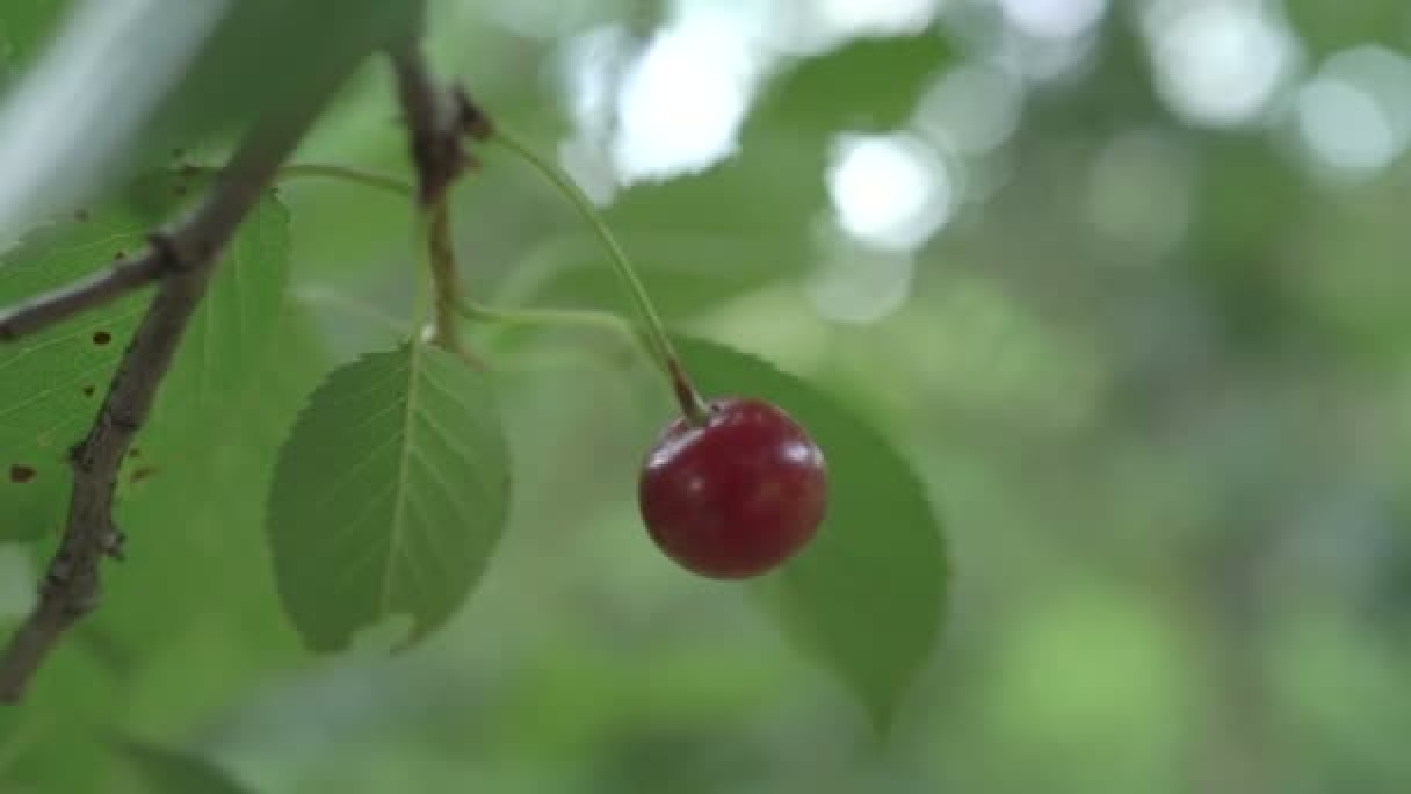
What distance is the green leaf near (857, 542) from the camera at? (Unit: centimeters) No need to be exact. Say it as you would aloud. Thirty-one centimetres
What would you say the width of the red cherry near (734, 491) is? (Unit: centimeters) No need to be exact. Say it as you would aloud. Two centimetres
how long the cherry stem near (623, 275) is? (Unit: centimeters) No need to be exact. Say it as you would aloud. Four centimetres
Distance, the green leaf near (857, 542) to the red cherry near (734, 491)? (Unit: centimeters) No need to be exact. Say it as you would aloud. Five centimetres
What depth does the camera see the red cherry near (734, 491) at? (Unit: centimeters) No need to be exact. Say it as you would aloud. Twenty-six centimetres
